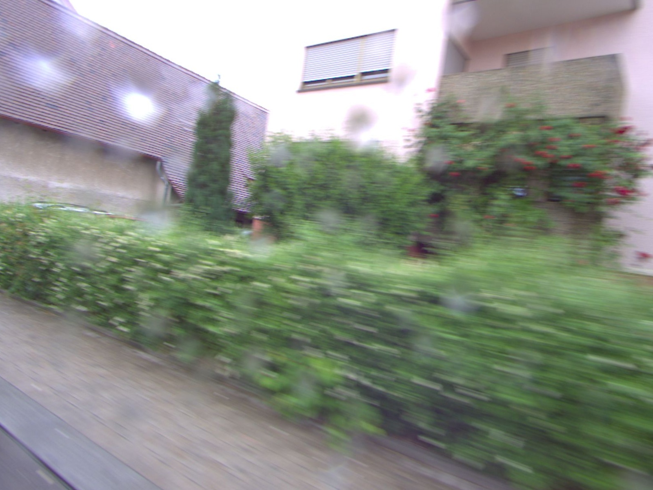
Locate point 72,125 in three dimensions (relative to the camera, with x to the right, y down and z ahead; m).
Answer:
(-8.50, -3.86, 14.19)

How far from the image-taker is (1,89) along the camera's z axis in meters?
13.0

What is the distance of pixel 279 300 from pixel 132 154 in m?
14.6

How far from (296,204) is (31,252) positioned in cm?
397

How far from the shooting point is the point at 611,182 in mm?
8581

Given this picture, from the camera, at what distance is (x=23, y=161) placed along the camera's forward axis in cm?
1352

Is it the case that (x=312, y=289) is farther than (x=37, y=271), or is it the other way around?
(x=37, y=271)

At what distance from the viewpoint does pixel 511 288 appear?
252 centimetres

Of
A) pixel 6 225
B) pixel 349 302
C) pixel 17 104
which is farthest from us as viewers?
pixel 17 104

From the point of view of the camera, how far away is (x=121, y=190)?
52.6 feet

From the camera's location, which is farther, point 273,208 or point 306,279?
point 273,208

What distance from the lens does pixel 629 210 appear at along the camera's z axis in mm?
7291

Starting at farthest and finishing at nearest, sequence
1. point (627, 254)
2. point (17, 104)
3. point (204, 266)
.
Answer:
point (17, 104), point (627, 254), point (204, 266)

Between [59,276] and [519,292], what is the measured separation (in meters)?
6.00

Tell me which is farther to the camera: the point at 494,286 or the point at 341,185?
the point at 341,185

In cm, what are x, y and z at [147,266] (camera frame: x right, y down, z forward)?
(-201, 23, 465)

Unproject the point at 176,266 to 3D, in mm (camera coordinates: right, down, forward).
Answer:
(-1520, 210, 4193)

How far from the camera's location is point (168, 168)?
54.1 ft

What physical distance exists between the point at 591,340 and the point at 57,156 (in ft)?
53.8

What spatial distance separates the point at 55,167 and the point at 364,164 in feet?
39.5

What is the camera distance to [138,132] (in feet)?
54.0

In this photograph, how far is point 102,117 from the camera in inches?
611

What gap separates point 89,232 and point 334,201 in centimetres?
370
